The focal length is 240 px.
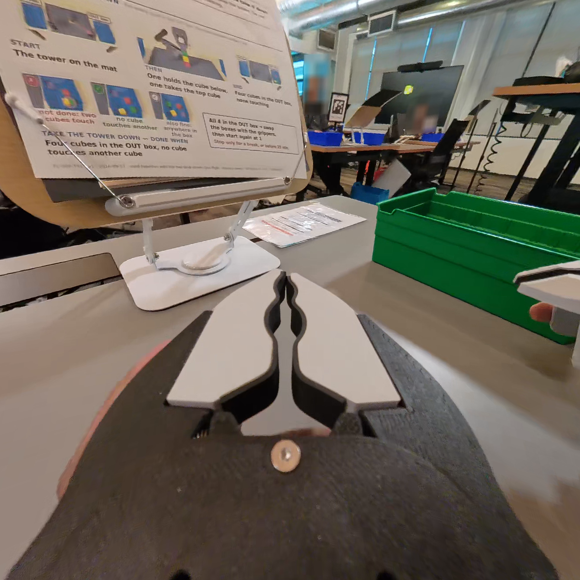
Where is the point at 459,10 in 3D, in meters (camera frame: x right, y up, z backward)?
(3.272, 5.418, -4.710)

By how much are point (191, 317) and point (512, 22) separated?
26.829 feet

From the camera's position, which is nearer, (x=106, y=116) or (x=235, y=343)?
(x=235, y=343)

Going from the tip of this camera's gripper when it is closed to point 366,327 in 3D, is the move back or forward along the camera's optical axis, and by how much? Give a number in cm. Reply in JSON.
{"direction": "back", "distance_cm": 5.6}

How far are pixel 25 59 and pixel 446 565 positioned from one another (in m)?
0.343

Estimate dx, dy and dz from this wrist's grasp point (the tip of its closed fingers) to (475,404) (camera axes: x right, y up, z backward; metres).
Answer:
(0.170, -0.113, -0.077)

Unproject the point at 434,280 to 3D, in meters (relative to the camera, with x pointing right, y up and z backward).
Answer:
(0.219, 0.015, -0.370)

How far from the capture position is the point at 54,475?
16.7 cm

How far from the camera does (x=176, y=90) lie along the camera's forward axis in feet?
0.788

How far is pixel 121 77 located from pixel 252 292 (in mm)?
255

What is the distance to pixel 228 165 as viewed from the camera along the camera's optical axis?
0.273 meters

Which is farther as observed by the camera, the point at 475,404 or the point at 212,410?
the point at 475,404

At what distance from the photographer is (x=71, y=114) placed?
198 millimetres

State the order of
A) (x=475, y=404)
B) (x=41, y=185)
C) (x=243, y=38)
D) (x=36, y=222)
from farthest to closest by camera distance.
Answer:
(x=36, y=222) > (x=243, y=38) > (x=475, y=404) > (x=41, y=185)

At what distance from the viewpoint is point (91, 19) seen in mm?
203

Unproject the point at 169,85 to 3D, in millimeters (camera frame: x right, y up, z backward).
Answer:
(-117, 199, -236)

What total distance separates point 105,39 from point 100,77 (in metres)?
0.034

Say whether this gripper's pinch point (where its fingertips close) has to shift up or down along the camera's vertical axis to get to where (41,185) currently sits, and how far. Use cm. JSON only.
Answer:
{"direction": "up", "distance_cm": 7.3}

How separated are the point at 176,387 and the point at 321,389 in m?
0.040

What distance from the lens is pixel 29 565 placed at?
4.0 cm

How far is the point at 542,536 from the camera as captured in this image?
15.1 cm

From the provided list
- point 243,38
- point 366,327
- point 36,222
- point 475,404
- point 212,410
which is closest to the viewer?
point 212,410

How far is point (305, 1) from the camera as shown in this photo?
4.812 meters

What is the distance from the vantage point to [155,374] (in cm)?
7.1

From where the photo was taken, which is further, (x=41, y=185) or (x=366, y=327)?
(x=41, y=185)

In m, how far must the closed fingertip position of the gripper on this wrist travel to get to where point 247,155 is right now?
0.211

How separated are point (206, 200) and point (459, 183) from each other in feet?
19.047
